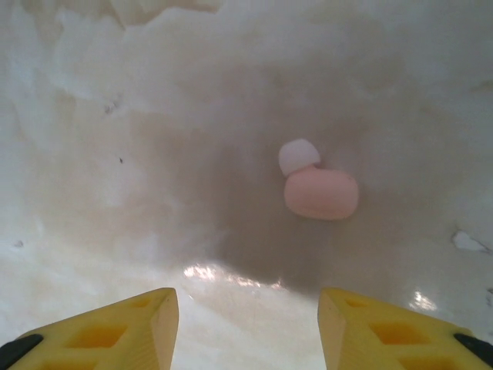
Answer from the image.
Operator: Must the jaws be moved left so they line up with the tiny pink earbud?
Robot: No
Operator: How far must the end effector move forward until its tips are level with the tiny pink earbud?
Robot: Approximately 1.7 cm
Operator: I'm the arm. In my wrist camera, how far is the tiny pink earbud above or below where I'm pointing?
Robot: Up 2.9 cm
